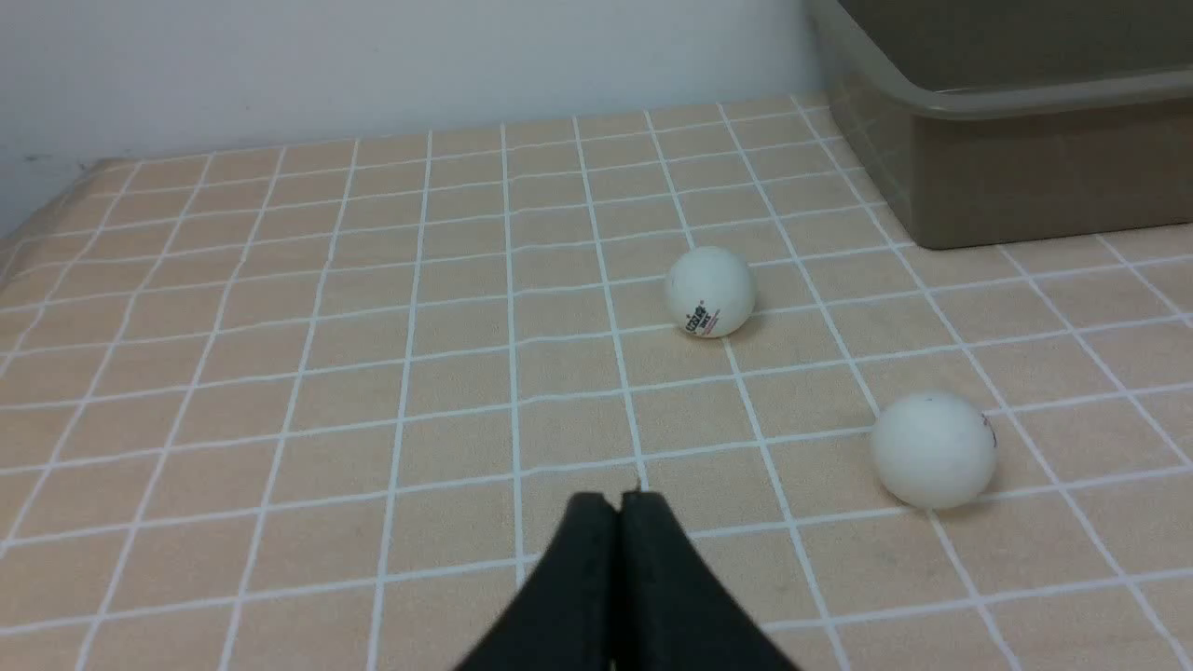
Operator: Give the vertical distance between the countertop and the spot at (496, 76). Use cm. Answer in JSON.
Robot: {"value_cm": 2.9}
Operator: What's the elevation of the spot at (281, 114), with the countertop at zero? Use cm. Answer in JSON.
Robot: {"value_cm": 1.8}
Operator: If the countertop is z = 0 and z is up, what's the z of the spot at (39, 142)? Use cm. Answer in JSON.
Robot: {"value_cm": 1.6}
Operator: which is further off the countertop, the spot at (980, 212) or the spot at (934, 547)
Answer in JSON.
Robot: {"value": "spot at (980, 212)"}
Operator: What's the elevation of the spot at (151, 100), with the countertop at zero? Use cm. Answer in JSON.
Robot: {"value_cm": 3.6}
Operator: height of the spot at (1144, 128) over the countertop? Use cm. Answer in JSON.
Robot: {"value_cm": 6.9}
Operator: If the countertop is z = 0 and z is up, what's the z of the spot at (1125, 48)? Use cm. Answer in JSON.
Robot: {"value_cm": 2.1}
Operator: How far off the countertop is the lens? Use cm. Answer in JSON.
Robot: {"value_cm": 24.1}
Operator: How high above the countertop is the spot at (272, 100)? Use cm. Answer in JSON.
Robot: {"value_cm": 2.8}
